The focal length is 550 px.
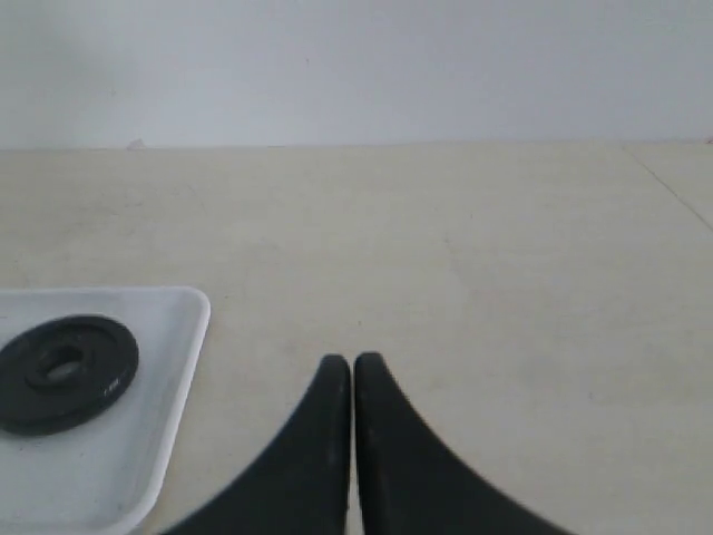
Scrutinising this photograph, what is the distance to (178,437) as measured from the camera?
0.330 metres

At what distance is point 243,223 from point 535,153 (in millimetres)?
370

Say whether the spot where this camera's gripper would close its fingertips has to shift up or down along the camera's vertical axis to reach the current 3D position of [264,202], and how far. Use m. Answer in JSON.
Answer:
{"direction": "up", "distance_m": 0.077}

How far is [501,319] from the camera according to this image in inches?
16.54

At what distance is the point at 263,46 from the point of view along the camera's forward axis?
2.020 feet

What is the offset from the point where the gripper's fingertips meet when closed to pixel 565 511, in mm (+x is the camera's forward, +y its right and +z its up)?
(171, 109, -107)

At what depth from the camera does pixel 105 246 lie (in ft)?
1.657

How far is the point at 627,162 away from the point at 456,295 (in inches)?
13.81

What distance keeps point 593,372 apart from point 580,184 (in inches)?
11.52

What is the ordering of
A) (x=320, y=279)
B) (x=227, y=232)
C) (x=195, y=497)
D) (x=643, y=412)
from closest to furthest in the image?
(x=195, y=497)
(x=643, y=412)
(x=320, y=279)
(x=227, y=232)

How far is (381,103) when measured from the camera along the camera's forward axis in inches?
25.71

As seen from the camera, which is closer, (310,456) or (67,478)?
(310,456)

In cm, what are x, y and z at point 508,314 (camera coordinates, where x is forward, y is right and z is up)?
(42.4, 11.8, -5.5)

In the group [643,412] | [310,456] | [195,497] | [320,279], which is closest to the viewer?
[310,456]

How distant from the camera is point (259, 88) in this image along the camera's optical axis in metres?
0.643

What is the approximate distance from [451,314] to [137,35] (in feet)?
1.508

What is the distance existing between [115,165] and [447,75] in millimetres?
402

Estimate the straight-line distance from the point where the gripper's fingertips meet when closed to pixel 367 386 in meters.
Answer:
0.023

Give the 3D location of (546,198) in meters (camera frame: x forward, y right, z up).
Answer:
(0.581, 0.202, 0.047)

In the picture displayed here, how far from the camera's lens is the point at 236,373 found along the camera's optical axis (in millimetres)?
374

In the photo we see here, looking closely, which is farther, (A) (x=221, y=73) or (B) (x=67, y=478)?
(A) (x=221, y=73)

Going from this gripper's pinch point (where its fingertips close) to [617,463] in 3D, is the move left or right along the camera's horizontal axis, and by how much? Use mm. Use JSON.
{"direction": "right", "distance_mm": 148}

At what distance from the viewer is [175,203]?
574 millimetres

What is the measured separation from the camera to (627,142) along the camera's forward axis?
0.692 meters

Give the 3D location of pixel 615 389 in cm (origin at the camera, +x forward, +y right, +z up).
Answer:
(36.2, 17.0, -9.5)

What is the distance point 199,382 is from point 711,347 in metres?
0.358

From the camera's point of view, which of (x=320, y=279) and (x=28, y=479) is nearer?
(x=28, y=479)
